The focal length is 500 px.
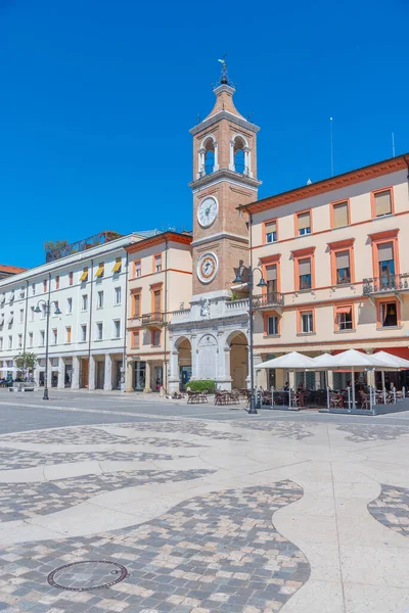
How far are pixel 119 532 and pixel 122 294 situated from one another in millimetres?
45018

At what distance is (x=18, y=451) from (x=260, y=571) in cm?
752

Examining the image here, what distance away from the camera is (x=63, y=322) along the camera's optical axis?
56969 mm

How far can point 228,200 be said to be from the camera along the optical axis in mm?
39688

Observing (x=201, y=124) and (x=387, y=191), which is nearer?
(x=387, y=191)

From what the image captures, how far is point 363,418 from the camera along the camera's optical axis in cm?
1975

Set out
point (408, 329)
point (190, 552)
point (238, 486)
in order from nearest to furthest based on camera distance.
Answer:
point (190, 552), point (238, 486), point (408, 329)

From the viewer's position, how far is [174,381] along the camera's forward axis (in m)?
42.2

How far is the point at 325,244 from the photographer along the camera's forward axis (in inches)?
1283

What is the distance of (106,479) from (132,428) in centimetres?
718

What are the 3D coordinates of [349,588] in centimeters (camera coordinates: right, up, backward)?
(109, -213, -379)

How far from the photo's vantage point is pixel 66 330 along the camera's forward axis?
56594 millimetres

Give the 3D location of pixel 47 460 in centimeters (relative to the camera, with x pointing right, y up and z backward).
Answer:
(-286, -280, -916)

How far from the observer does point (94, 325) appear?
5262cm

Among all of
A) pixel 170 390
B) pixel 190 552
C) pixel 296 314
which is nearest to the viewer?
pixel 190 552

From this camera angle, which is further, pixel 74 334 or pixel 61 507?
pixel 74 334

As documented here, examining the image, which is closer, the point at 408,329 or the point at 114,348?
the point at 408,329

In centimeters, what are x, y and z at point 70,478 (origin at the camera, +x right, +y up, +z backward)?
(-204, -261, -762)

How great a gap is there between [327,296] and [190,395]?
35.2 feet

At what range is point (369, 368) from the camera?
77.3 feet

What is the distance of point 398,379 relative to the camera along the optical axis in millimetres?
29328

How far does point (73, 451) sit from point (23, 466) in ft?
5.46

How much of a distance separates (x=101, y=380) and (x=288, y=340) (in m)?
25.8
